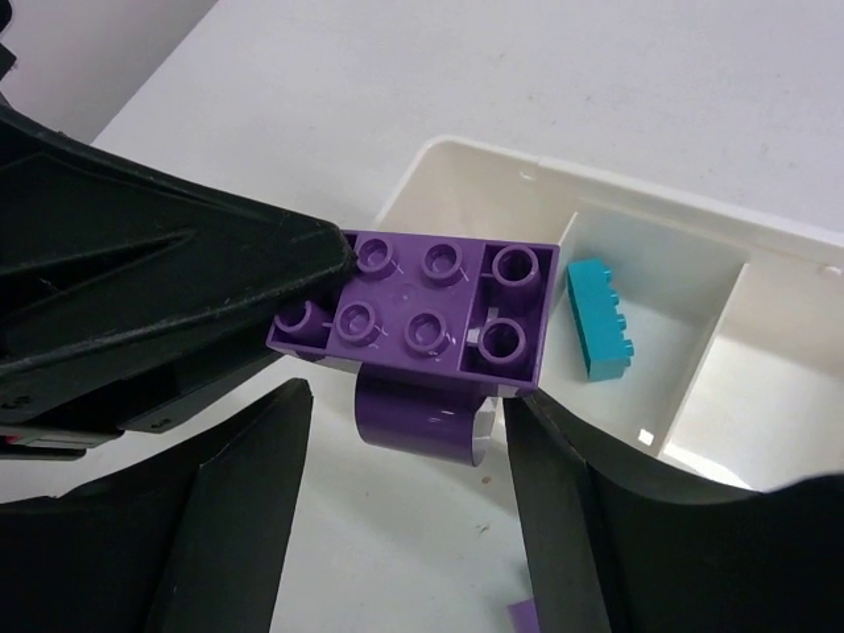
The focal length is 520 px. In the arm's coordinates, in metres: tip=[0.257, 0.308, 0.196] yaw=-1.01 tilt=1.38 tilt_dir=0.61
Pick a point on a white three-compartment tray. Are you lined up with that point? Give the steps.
White three-compartment tray: pixel (731, 392)
Going straight down, the gripper lands at: (493, 495)
Error right in the image ≈ 0.136 m
Error up in the image ≈ 0.047 m
Image right, in the arm's axes = (cos(yaw), sin(yaw)) = (cos(-1.01), sin(-1.01)) = (0.532, -0.847)
Image up, in the arm's axes = (-sin(yaw), cos(yaw)) = (0.847, 0.532)
Move = error right × image right + error up × image up = 0.136 × (0.532, -0.847) + 0.047 × (0.847, 0.532) = (0.112, -0.090) m
Goal = tip + move = (0.257, 0.308) + (0.112, -0.090) = (0.369, 0.218) m
Distance to move = √(0.112² + (-0.090)²) = 0.144 m
Lined up (within 0.02 m)? 0.144 ≥ 0.02, so no
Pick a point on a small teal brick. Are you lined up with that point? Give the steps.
Small teal brick: pixel (608, 352)
Going straight down, the gripper lands at: (493, 495)
Error right in the image ≈ 0.071 m
Error up in the image ≈ 0.062 m
Image right, in the arm's axes = (cos(yaw), sin(yaw)) = (cos(-1.01), sin(-1.01)) = (0.532, -0.847)
Image up, in the arm's axes = (-sin(yaw), cos(yaw)) = (0.847, 0.532)
Move = error right × image right + error up × image up = 0.071 × (0.532, -0.847) + 0.062 × (0.847, 0.532) = (0.090, -0.027) m
Goal = tip + move = (0.257, 0.308) + (0.090, -0.027) = (0.347, 0.281) m
Distance to move = √(0.090² + (-0.027)²) = 0.094 m
Lined up (within 0.02 m)? 0.094 ≥ 0.02, so no
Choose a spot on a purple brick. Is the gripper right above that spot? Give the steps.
Purple brick: pixel (431, 309)
Going straight down, the gripper lands at: (493, 495)
Error right in the image ≈ 0.018 m, ignoring height (the point only appears left of the landing spot because of the viewpoint)
Error up in the image ≈ 0.000 m
Image right, in the arm's axes = (cos(yaw), sin(yaw)) = (cos(-1.01), sin(-1.01)) = (0.532, -0.847)
Image up, in the arm's axes = (-sin(yaw), cos(yaw)) = (0.847, 0.532)
Move = error right × image right + error up × image up = 0.018 × (0.532, -0.847) + 0.000 × (0.847, 0.532) = (0.010, -0.015) m
Goal = tip + move = (0.257, 0.308) + (0.010, -0.015) = (0.267, 0.293) m
Distance to move = √(0.010² + (-0.015)²) = 0.018 m
Lined up (within 0.02 m)? 0.018 < 0.02, so yes
